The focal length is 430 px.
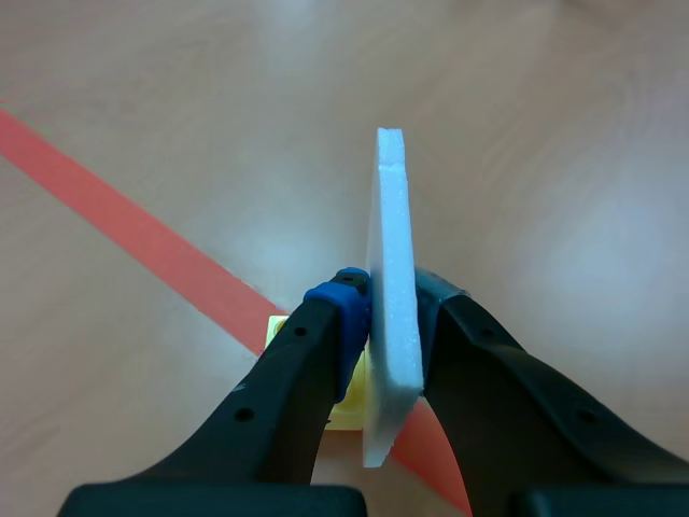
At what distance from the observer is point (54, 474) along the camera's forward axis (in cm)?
13.8

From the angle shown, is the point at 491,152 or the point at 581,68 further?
the point at 581,68

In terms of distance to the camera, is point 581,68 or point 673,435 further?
point 581,68

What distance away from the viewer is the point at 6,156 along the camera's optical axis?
224mm

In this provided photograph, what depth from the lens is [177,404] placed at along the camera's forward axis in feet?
0.49

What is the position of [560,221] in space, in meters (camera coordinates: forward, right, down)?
(0.201, 0.101, -0.022)

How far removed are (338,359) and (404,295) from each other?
30mm

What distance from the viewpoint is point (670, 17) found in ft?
1.04

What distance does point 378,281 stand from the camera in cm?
9.8

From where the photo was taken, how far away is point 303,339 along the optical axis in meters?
0.09

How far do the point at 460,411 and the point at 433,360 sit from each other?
0.01 m

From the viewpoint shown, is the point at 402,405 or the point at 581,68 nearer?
the point at 402,405

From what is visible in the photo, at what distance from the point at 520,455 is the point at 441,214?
14.4 centimetres

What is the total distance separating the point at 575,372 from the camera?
15.8 centimetres

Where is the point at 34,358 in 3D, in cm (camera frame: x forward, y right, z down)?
(16.0, -12.0, 3.5)

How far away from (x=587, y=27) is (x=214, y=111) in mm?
274

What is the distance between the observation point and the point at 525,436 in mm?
70

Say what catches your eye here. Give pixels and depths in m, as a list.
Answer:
- card (394,290): 0.088 m
